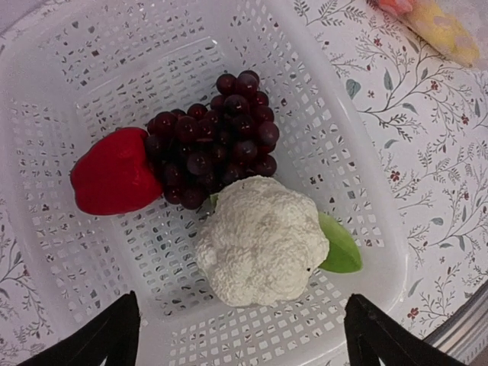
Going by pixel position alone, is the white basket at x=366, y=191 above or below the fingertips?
The white basket at x=366, y=191 appears above the fingertips in the 2D image.
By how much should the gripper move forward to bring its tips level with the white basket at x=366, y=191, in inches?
Approx. 3.4 in.
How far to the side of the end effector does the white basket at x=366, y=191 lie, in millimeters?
Probably 87 mm right.
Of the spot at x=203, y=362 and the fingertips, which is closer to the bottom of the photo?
The spot at x=203, y=362 is nearer the bottom of the photo than the fingertips.
